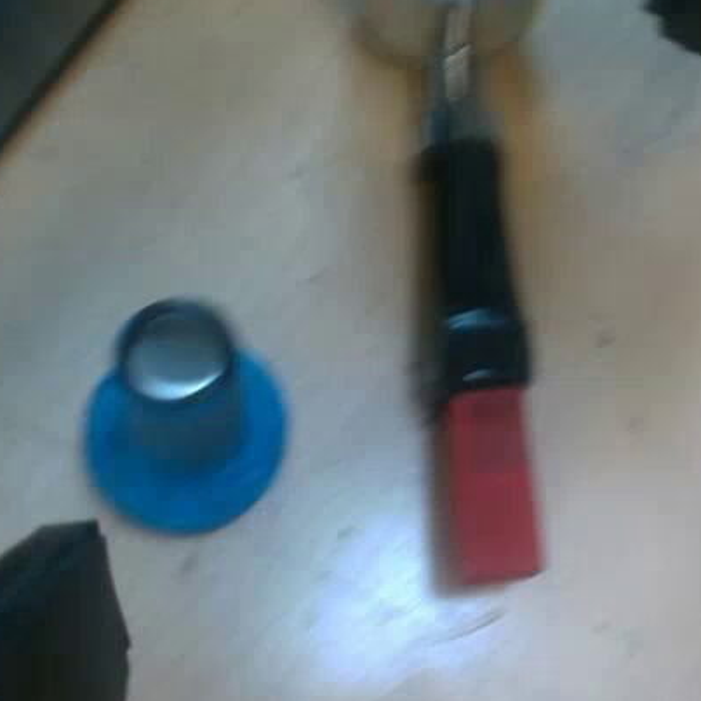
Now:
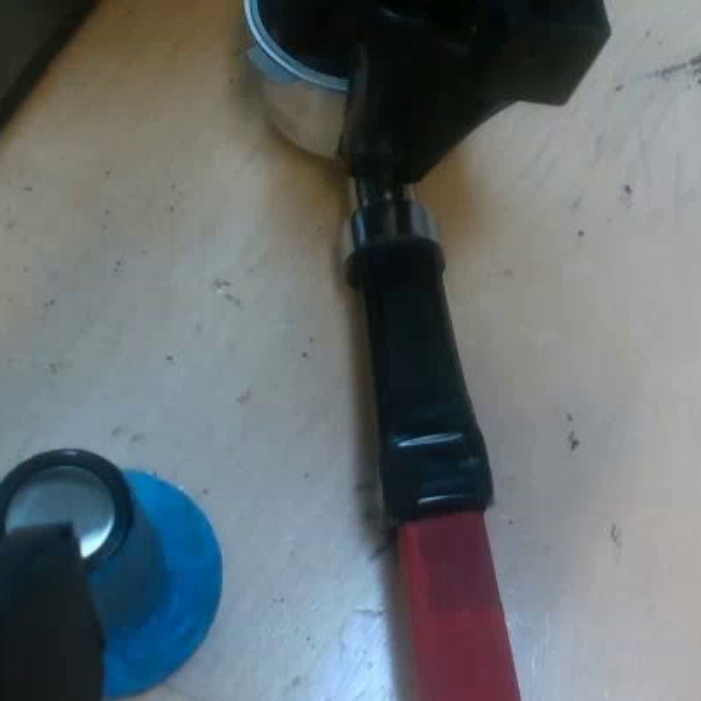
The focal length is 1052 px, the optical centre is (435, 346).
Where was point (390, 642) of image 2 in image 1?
[432, 502]
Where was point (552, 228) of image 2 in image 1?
[603, 144]
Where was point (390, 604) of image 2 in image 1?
[435, 467]
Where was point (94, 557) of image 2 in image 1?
[194, 396]
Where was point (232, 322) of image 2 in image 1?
[306, 210]
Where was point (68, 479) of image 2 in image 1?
[181, 325]
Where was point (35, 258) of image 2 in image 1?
[132, 139]
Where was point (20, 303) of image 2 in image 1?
[117, 179]
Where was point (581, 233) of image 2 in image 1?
[628, 151]
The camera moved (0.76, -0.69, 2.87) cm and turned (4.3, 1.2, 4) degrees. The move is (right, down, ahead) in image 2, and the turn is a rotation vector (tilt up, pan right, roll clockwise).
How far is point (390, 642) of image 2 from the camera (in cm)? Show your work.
Same point in image 1: (432, 502)
Lens distortion: small
Without the rotation = (432, 502) rotated by (-4.3, -1.2, -4) degrees = (424, 584)
Parallax in y = 584 − 642 = -58 px
Pixels from centre = 584 − 346 = 238 px
Depth = (focal length × move down − pixels from centre × move ahead) / parallax = (1052 × (-0.69) − 238 × 2.87) / (-58) = (-725.88 − 683.06) / (-58) = -1408.94 / (-58) = 24.3 cm
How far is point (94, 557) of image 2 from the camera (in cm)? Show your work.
Same point in image 1: (194, 396)
Lens distortion: small
Without the rotation = (194, 396) rotated by (-4.3, -1.2, -4) degrees = (176, 494)
Parallax in x = 176 − 94 = 82 px
Pixels from centre = 176 − 435 = -259 px
Depth = (focal length × move right − pixels from centre × move ahead) / parallax = (1052 × 0.76 − (-259) × 2.87) / 82 = (799.52 − (-743.33)) / 82 = 1542.85 / 82 = 18.8 cm
